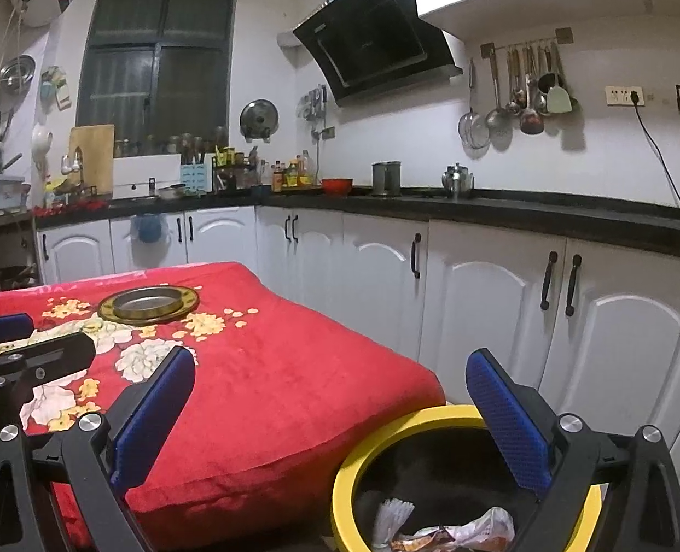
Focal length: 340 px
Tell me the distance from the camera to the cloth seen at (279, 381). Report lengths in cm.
35.7 cm
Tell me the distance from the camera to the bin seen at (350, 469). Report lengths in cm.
29.4 cm
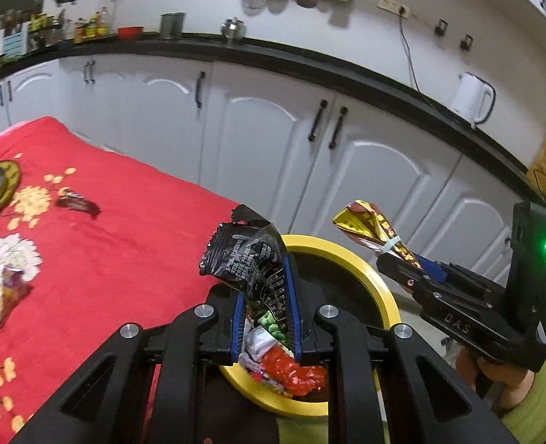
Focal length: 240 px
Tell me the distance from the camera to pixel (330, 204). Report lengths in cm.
76.2 cm
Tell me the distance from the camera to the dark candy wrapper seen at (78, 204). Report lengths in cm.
23.8 cm
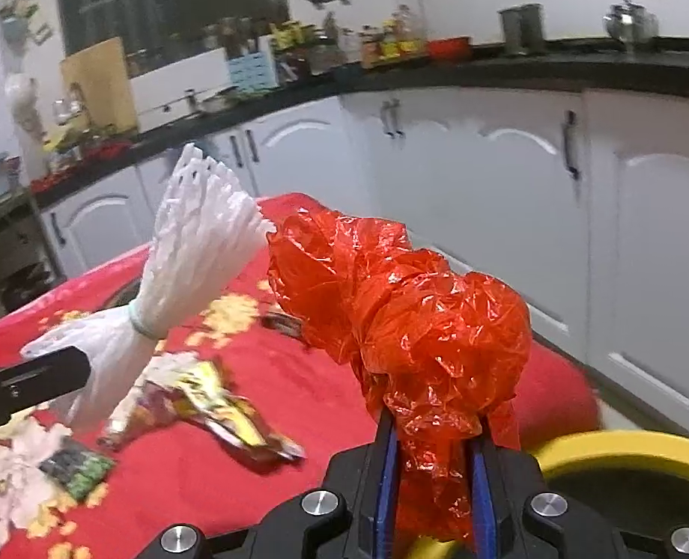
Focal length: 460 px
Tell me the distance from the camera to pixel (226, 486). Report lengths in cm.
27.4 cm
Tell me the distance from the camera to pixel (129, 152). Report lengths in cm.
152.4 cm
